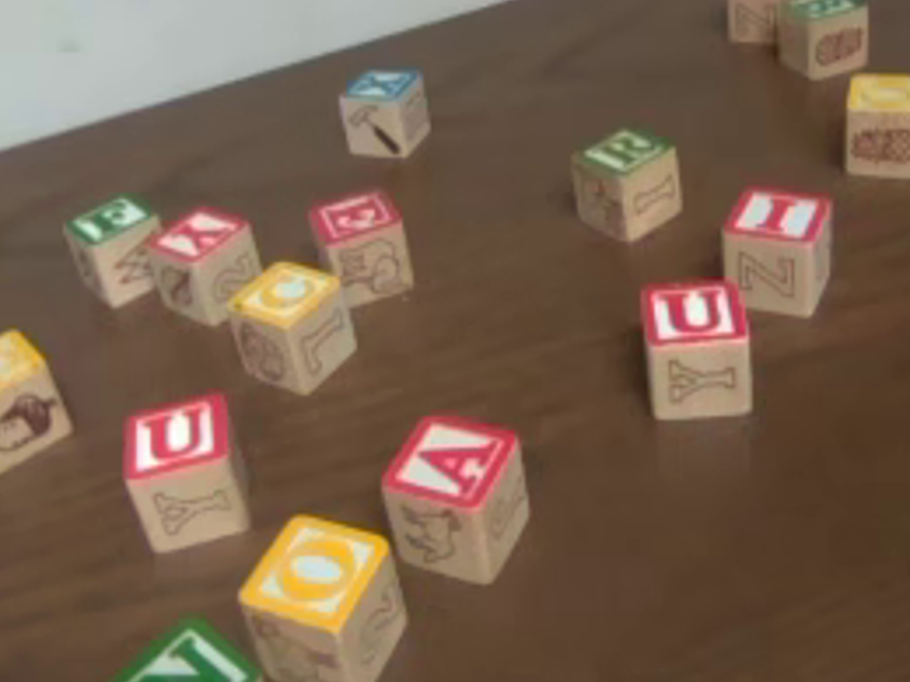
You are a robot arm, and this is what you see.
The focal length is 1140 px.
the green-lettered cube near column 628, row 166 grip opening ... 3.9 cm
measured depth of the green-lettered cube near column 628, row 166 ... 42.9 cm
